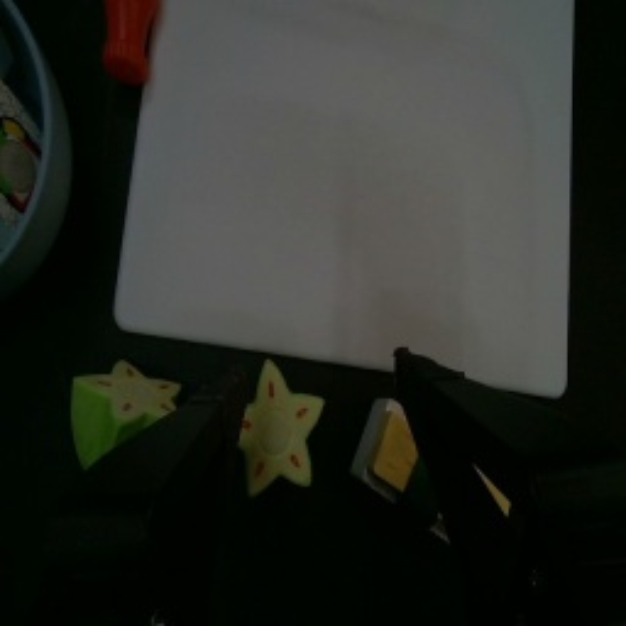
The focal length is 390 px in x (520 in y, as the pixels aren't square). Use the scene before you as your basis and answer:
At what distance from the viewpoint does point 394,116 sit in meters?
0.219

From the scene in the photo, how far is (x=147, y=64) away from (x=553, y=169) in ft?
0.779

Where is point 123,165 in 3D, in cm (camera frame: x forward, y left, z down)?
(19.2, 9.6, -5.7)

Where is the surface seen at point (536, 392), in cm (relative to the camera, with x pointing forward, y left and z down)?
(22.7, -13.3, 3.4)

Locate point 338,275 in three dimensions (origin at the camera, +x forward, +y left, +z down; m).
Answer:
(0.209, -0.013, -0.017)

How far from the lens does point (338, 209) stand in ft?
0.690

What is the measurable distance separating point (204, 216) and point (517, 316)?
18.4 centimetres

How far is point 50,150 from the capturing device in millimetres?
137

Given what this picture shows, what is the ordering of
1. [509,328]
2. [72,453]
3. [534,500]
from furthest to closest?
1. [509,328]
2. [72,453]
3. [534,500]

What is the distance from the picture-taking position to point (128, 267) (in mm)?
190

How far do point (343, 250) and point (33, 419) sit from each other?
0.541 ft

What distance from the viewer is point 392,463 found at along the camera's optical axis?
0.604ft

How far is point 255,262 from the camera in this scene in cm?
20.1

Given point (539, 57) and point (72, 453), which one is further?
point (539, 57)

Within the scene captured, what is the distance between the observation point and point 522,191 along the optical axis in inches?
9.11

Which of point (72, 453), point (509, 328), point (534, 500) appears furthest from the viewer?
point (509, 328)

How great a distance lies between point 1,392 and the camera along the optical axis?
0.178m

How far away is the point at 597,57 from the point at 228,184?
244 mm

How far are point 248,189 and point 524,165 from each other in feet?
0.549

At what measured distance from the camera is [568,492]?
0.071m

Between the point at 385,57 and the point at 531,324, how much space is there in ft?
0.480

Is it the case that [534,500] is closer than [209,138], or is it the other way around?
[534,500]

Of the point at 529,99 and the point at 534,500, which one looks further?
the point at 529,99
